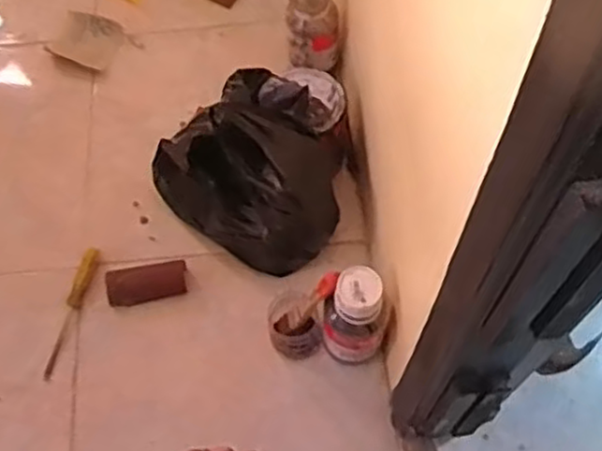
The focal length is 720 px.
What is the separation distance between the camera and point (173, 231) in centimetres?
98.0

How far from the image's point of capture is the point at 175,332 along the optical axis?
0.894 metres

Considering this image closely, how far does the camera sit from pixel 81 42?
111.6cm

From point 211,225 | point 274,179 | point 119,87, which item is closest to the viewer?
point 274,179

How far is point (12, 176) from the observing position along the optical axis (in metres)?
1.052

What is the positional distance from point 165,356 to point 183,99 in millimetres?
397

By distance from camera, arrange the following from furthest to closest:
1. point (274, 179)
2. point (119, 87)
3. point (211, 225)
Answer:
point (119, 87), point (211, 225), point (274, 179)

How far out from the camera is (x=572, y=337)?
0.858 metres

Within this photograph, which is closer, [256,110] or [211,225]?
[256,110]

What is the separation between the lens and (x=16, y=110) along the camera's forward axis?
1117 mm

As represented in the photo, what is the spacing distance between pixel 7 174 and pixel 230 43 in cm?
39.1

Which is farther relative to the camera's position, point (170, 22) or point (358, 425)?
point (170, 22)

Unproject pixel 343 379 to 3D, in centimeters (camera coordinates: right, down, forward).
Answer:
(5.1, 18.8, 87.3)

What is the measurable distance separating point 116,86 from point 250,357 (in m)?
0.483

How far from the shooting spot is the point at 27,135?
1094 millimetres

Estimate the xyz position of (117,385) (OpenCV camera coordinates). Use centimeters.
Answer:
(-22.5, 19.6, 87.6)

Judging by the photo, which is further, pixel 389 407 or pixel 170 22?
pixel 170 22

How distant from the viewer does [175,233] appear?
3.216ft

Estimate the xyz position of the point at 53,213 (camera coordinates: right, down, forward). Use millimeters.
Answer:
(-352, -17, 1018)

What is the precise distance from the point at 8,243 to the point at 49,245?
0.192 ft

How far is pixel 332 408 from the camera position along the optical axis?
2.812 feet

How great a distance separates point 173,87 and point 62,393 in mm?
470

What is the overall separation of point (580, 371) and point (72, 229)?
69.3 cm
